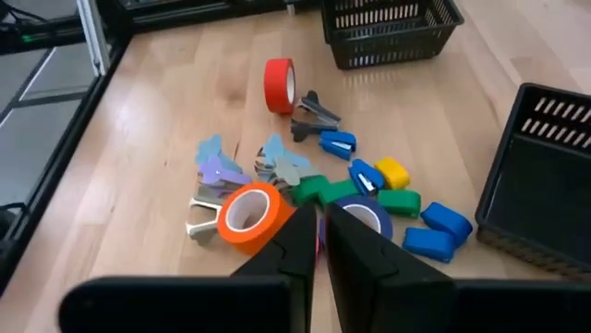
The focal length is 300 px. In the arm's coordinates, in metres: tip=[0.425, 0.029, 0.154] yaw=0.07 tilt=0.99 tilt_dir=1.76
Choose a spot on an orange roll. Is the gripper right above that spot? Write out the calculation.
Orange roll: at (246, 215)
Where the gripper would land: (344, 305)
Error right in the picture ~ -0.081 m
Error up in the picture ~ 0.074 m
Picture right, in the arm's axes = (cos(yaw), sin(yaw)) = (cos(0.07), sin(0.07)) = (0.998, 0.070)
Picture up, in the arm's axes = (-sin(yaw), cos(yaw)) = (-0.070, 0.998)
Move = error right * picture right + error up * picture up = -0.081 * (0.998, 0.070) + 0.074 * (-0.070, 0.998) = (-0.086, 0.068) m
New position = tip + move = (0.425, 0.029) + (-0.086, 0.068) = (0.339, 0.097) m
Length of the move = sqrt((-0.086)**2 + 0.068**2) = 0.110 m
Lined up (within 0.02 m)? 0.110 >= 0.02, so no
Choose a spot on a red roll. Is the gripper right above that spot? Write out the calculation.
Red roll: at (280, 85)
Where the gripper would land: (344, 305)
Error right in the picture ~ -0.046 m
Error up in the picture ~ 0.213 m
Picture right, in the arm's axes = (cos(yaw), sin(yaw)) = (cos(0.07), sin(0.07)) = (0.998, 0.070)
Picture up, in the arm's axes = (-sin(yaw), cos(yaw)) = (-0.070, 0.998)
Move = error right * picture right + error up * picture up = -0.046 * (0.998, 0.070) + 0.213 * (-0.070, 0.998) = (-0.061, 0.209) m
New position = tip + move = (0.425, 0.029) + (-0.061, 0.209) = (0.364, 0.238) m
Length of the move = sqrt((-0.061)**2 + 0.209**2) = 0.218 m
Lined up (within 0.02 m)? 0.218 >= 0.02, so no
